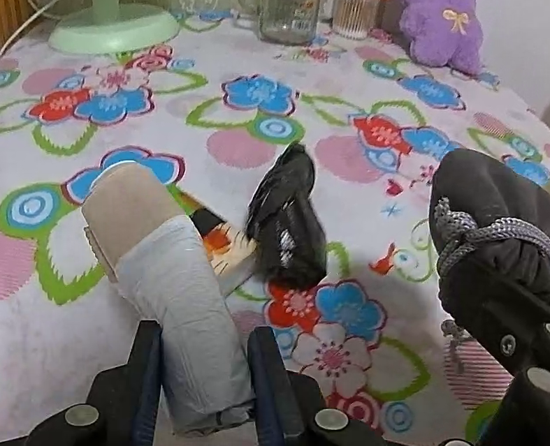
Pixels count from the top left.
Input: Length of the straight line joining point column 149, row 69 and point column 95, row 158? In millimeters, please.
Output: 172 millimeters
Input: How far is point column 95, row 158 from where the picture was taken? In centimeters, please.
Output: 30.1 centimeters
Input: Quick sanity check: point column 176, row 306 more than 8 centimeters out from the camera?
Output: yep
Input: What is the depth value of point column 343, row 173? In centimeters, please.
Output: 32.5 centimeters
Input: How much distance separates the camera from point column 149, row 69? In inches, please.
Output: 16.8 inches
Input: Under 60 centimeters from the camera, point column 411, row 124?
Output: yep
